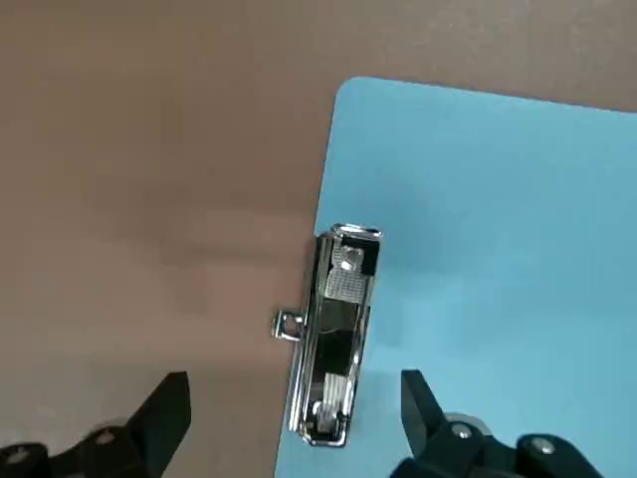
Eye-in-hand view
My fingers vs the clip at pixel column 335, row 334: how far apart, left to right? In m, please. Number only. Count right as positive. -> 0.015
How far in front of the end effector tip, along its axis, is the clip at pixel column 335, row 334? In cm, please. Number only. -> 1.0
